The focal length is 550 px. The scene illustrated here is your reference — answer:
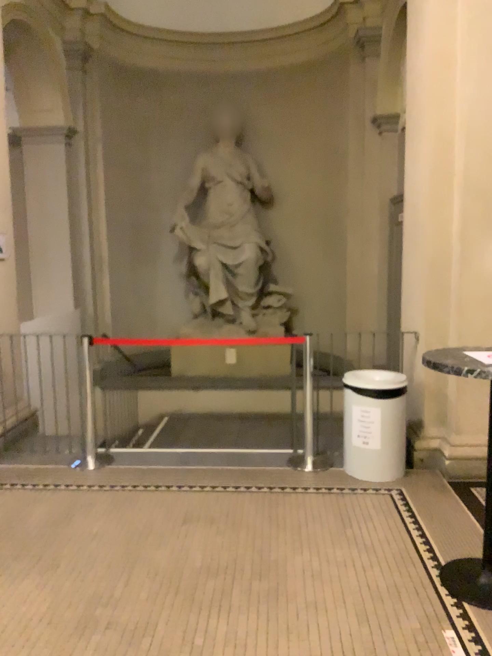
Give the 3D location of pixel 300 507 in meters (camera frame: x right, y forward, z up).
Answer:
(0.35, 3.49, -1.18)

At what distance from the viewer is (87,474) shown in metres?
4.03

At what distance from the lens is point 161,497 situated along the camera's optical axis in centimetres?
367

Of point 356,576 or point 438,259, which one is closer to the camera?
point 356,576

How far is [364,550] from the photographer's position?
117 inches

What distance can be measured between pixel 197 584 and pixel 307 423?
1695mm

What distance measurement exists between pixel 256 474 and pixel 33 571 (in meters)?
1.67

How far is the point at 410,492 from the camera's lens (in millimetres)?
3686

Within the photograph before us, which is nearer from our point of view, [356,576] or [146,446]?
[356,576]

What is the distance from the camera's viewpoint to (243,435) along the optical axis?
4.76 meters

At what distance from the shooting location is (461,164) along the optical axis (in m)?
3.78

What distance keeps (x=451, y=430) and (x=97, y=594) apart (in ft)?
8.75

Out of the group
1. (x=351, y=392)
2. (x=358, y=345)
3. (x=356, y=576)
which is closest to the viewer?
(x=356, y=576)

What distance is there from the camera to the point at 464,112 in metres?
3.72

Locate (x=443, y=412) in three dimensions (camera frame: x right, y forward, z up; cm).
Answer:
(148, 410, -68)

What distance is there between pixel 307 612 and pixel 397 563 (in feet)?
2.07

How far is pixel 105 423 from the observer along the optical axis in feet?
16.0

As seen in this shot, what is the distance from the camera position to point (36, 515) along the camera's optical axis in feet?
11.2

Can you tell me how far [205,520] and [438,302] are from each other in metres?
2.27

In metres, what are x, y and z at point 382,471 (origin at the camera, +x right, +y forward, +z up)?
(0.96, 3.87, -1.06)

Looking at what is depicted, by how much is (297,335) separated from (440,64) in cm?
219

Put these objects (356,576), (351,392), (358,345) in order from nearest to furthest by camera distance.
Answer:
(356,576) → (351,392) → (358,345)

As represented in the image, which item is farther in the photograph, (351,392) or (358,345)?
(358,345)
